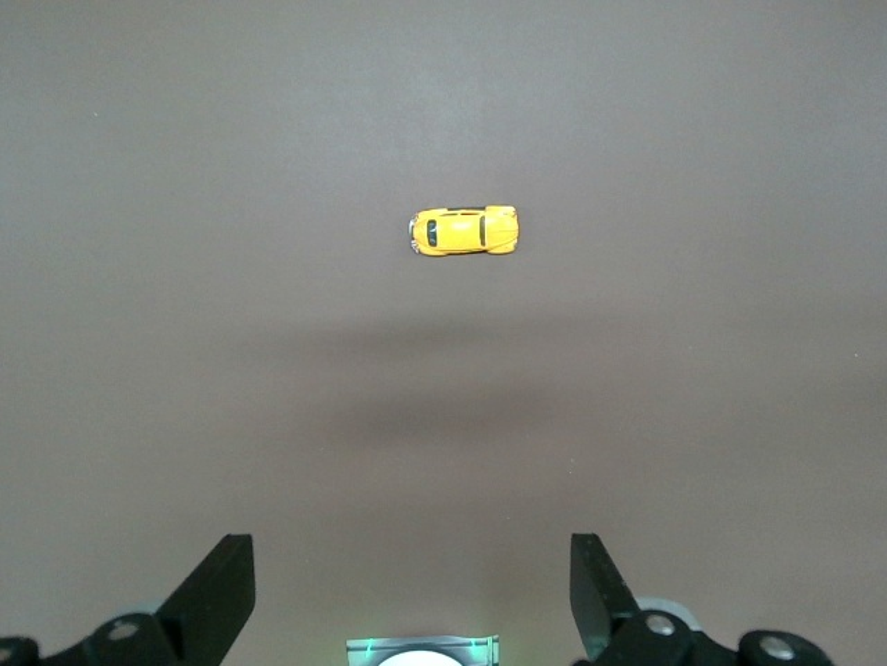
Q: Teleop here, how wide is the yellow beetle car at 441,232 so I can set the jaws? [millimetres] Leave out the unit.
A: 45
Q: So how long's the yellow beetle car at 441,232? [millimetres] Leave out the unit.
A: 108
